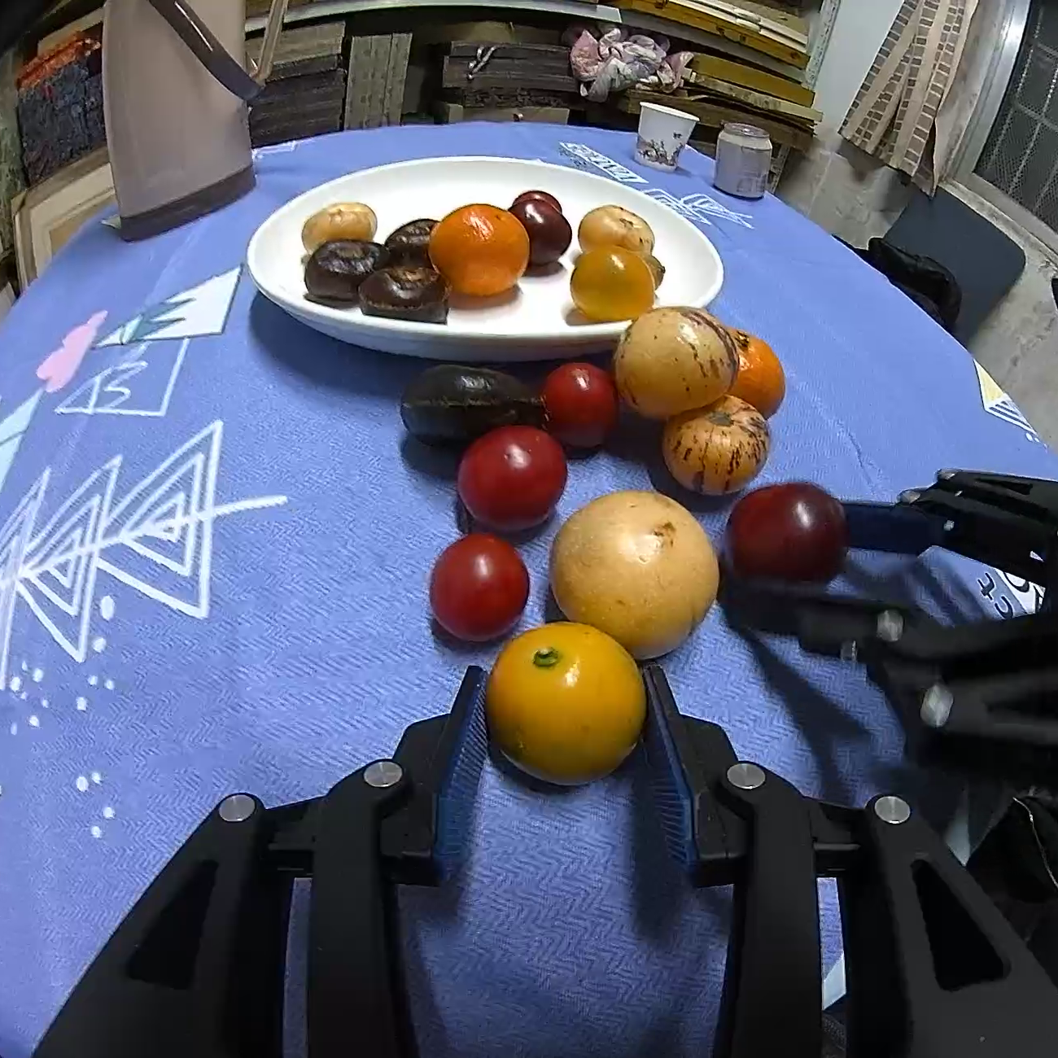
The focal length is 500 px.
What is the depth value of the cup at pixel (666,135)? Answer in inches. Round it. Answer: 17 in
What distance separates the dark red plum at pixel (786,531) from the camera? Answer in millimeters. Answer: 136 mm
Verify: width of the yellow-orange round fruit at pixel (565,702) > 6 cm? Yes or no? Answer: no
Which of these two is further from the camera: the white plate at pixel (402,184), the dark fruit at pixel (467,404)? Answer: the white plate
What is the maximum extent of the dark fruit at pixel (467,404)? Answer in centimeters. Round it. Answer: 4 cm
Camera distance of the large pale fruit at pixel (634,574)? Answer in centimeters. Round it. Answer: 12 cm
